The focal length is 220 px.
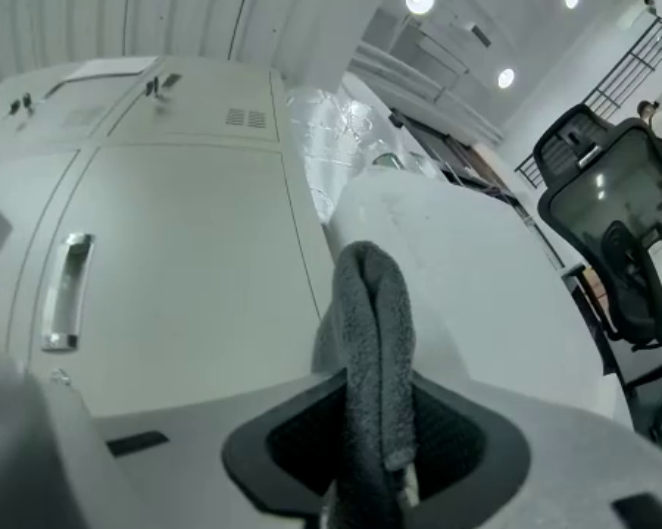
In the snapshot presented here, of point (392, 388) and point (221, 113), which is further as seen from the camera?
point (221, 113)

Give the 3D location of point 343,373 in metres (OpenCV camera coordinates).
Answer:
(0.004, 0.050, 0.096)

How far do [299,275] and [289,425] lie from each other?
0.166m

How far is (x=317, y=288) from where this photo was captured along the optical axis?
8.72 inches

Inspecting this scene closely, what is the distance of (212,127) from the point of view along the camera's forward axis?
11.90 inches

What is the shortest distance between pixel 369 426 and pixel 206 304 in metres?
0.159

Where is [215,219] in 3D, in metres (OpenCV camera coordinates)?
(-0.121, -0.046, 0.225)

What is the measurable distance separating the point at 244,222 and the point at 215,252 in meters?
0.047

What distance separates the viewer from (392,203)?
0.770 ft

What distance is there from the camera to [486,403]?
0.057m

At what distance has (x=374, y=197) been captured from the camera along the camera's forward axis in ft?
0.803

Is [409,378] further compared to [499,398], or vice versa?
[409,378]

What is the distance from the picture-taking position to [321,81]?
3.970ft

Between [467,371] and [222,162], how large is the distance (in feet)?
1.173

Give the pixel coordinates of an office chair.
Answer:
(648, 260)

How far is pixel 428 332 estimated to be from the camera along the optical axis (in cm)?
17.6

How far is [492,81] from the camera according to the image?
3179 mm

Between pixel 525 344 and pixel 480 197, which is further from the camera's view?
pixel 480 197
